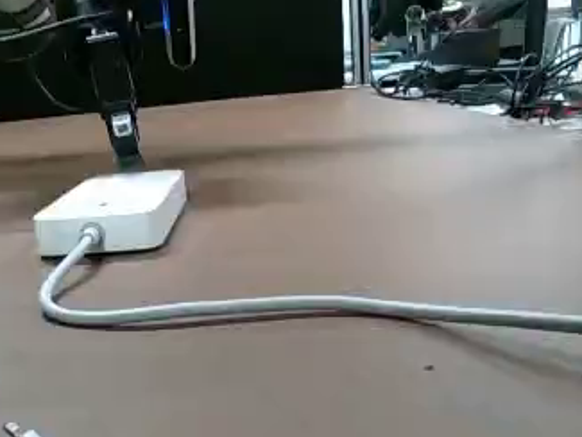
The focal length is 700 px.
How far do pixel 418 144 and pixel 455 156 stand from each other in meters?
0.11

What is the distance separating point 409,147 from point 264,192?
0.862ft

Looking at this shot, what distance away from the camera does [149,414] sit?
24.7 cm

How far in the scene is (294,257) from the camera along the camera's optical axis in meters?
0.43

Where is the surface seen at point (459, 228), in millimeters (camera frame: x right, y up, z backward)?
(110, -8, -472)

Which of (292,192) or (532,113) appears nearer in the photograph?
(292,192)

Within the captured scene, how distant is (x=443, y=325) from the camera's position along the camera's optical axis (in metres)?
0.31

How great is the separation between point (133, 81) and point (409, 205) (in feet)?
0.93

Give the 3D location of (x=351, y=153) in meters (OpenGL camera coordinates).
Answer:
(0.068, 0.072, -0.816)

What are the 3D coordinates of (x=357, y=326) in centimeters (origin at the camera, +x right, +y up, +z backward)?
(3.0, -5.0, -31.7)

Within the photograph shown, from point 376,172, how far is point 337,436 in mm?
481

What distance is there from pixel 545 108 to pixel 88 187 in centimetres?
72.0

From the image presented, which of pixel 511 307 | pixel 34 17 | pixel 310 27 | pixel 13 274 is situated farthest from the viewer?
pixel 310 27

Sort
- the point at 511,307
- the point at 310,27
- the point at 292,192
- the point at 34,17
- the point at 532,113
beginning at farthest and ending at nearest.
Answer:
the point at 310,27
the point at 532,113
the point at 34,17
the point at 292,192
the point at 511,307

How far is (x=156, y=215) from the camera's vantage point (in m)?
0.47

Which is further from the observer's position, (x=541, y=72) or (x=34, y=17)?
(x=541, y=72)

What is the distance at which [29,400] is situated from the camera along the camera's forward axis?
0.26m

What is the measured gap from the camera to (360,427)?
23.2 cm

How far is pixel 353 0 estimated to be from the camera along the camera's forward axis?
1.91 meters

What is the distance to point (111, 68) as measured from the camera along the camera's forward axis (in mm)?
634

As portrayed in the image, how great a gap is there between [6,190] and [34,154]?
324mm

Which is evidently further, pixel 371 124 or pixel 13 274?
pixel 371 124

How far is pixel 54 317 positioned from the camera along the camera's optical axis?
342mm
